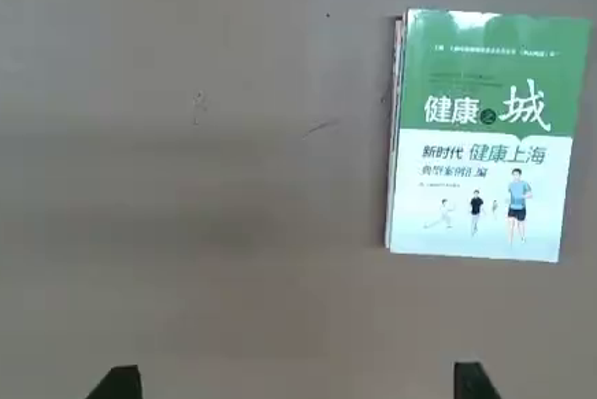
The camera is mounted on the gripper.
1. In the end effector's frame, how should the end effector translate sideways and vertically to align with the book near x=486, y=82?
right: 15.6 cm and up: 10.7 cm
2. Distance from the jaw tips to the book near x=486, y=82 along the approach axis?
around 36.8 cm
